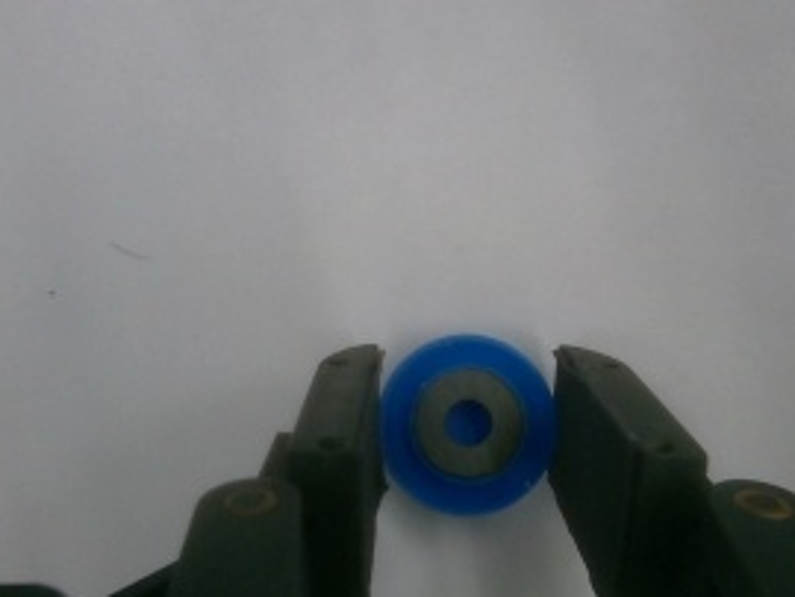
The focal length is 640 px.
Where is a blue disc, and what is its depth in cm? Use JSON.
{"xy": [499, 469], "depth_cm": 8.8}
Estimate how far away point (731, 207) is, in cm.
11.9
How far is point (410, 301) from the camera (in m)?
0.12
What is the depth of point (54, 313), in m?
0.12
